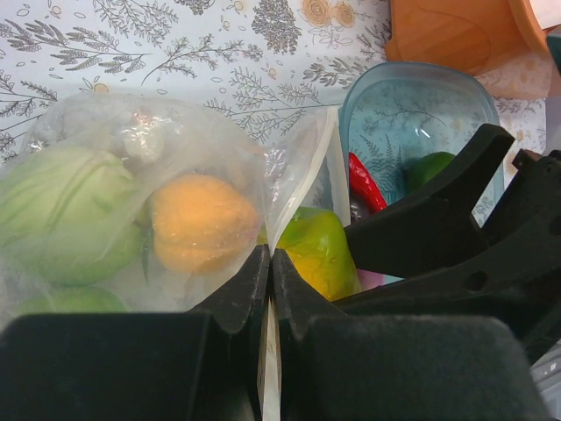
point (x=547, y=173) depth estimate: 15 centimetres
nearer item, point (x=440, y=299) vs point (x=163, y=399): point (x=163, y=399)
greater camera distance (point (x=419, y=145), point (x=465, y=87)): point (x=419, y=145)
point (x=368, y=25) distance from viewpoint: 43 centimetres
